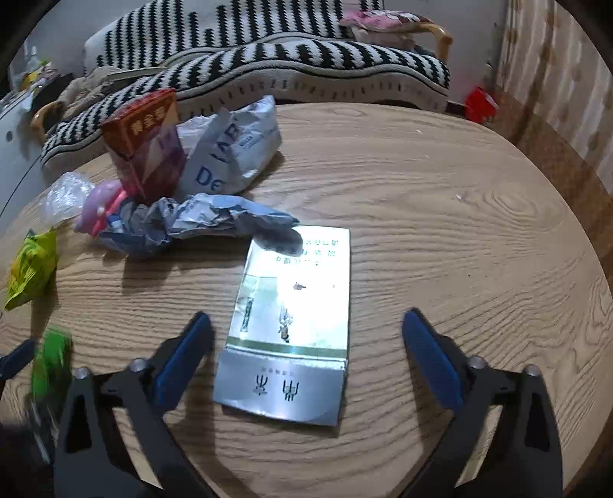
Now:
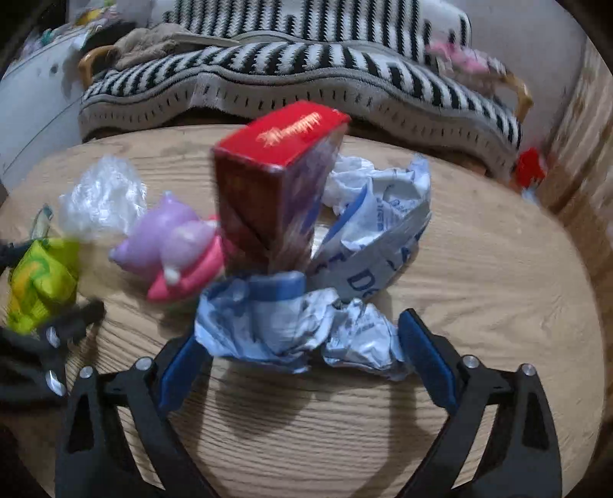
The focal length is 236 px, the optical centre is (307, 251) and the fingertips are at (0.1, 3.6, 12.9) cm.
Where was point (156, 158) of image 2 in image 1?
[104, 170]
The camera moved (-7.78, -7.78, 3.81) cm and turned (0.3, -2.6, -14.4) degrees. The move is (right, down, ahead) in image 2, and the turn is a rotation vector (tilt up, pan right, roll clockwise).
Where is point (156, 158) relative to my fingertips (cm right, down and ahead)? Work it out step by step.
Match in image 1: (104, 170)
Lens distortion: too large to triangulate
Depth ~ 20.0 cm
Right of the camera ~ -16.1 cm
Down from the camera ~ -10.0 cm
From the fingertips = (right, down, depth) - fingertips = (-16.1, -10.0, 20.0) - (0.1, 3.6, 12.9) = (-16.2, -13.6, 7.1) cm
If I closed now, would that point be between the fingertips? no
